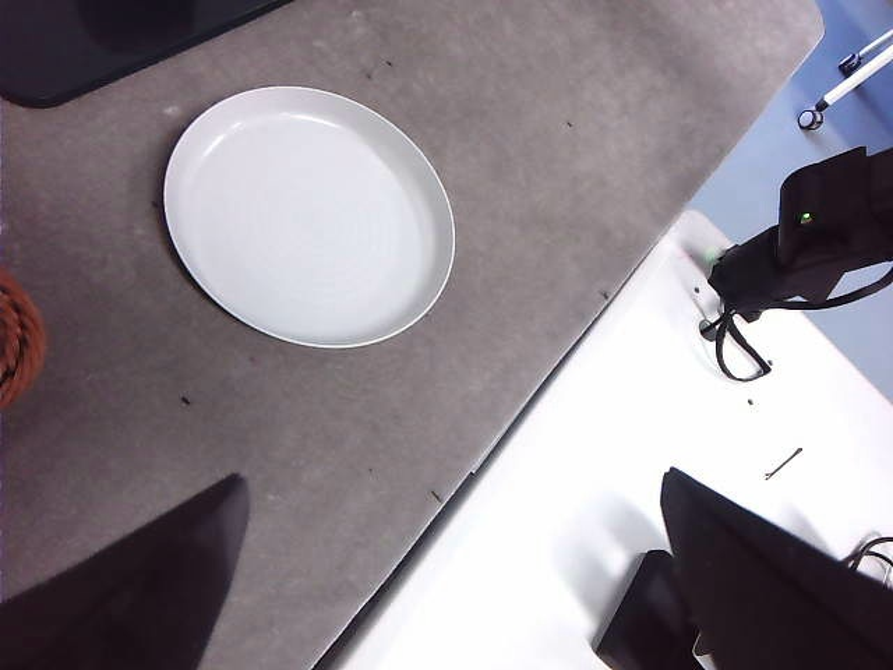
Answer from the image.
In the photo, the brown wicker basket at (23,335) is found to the left of the gripper.
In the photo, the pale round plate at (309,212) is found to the left of the gripper.
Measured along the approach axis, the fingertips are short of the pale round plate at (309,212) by 32cm.
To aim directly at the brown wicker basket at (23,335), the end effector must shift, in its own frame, down.
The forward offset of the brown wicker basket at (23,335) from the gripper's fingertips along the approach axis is 16cm.
